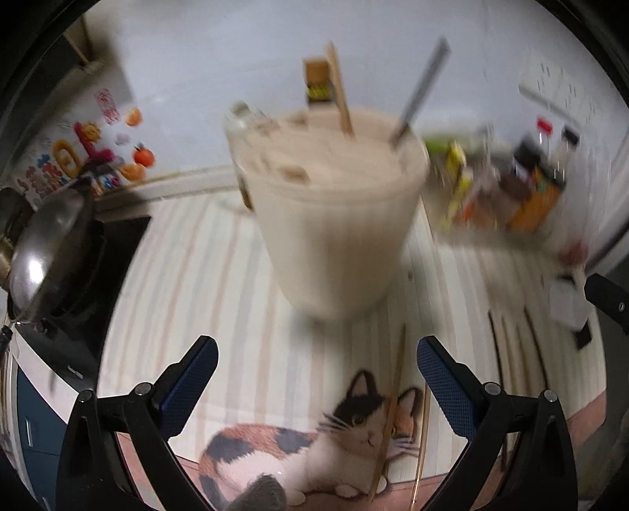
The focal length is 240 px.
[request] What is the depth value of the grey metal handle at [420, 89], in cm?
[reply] 26.1cm
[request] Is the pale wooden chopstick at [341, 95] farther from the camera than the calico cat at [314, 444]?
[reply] no
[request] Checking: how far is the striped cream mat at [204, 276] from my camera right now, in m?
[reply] 0.338m
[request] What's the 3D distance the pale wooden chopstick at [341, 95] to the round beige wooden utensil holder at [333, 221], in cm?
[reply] 12.7cm
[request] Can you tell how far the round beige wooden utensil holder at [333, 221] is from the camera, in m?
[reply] 0.146m
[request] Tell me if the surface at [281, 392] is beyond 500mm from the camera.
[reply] no
